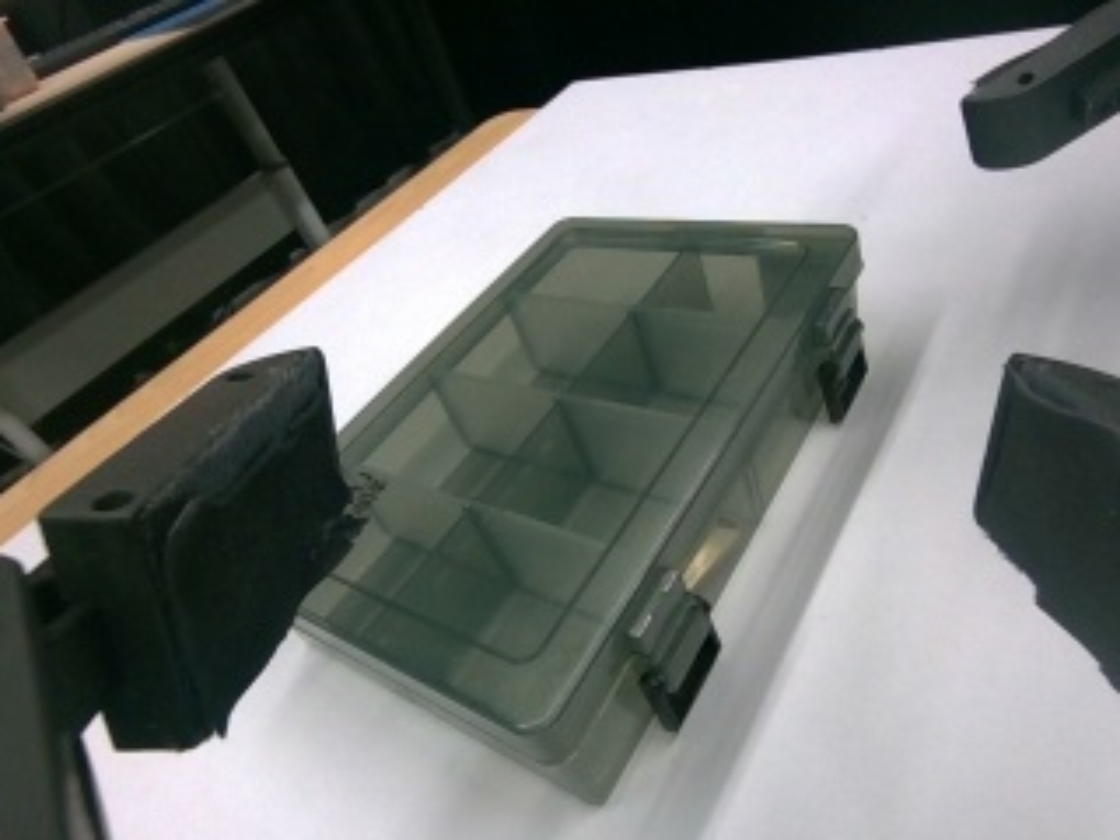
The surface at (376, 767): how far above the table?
Around 0.0 cm.
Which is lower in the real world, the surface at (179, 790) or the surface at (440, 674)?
The surface at (179, 790).
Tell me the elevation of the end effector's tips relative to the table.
Around 11.3 cm.
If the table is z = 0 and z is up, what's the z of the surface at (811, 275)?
Around 4.7 cm.
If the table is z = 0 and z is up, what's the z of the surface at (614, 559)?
Around 4.5 cm.
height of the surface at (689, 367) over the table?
Around 2.2 cm.
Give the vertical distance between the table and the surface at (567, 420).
Around 3.5 cm.
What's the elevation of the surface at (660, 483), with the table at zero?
Around 4.6 cm.
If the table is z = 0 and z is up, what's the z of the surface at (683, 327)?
Around 3.8 cm.
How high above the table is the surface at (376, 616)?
Around 4.5 cm.
